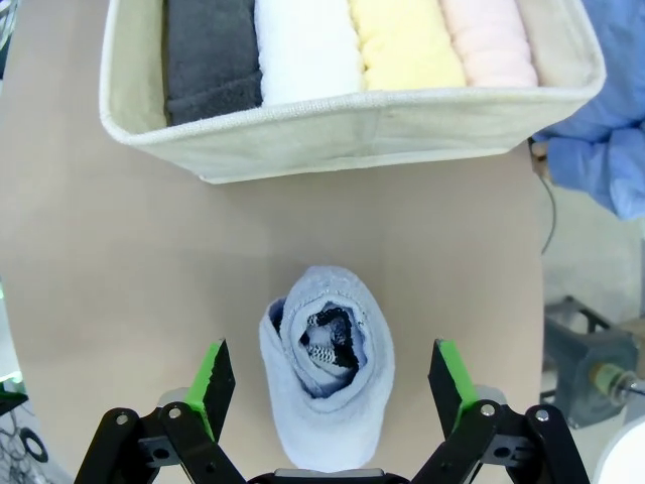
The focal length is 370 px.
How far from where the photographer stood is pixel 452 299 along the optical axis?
0.30 meters

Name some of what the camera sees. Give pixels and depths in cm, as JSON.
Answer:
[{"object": "dark grey roll", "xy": [210, 45], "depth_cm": 22.0}, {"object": "towel", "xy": [343, 404], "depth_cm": 12.1}]

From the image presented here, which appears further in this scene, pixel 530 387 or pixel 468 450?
pixel 530 387

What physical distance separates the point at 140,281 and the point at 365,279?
207 millimetres

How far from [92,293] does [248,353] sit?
0.574ft

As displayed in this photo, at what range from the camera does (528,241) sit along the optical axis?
0.29 metres

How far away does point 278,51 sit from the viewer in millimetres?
221

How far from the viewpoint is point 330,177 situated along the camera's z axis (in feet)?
0.98

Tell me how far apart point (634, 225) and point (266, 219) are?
64.10 inches

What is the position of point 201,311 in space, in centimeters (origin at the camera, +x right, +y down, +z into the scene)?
(-11.0, 5.4, 31.2)

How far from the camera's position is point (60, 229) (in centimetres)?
31.7

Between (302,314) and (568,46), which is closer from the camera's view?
(302,314)

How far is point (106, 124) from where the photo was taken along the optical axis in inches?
6.35

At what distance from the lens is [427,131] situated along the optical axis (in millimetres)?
204

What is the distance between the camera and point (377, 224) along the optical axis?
29.9cm

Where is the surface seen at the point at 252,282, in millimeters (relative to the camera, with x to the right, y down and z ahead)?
(-61, 27, 308)

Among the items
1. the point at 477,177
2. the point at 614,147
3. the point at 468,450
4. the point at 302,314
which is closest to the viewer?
the point at 468,450

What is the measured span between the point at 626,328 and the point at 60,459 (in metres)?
1.80
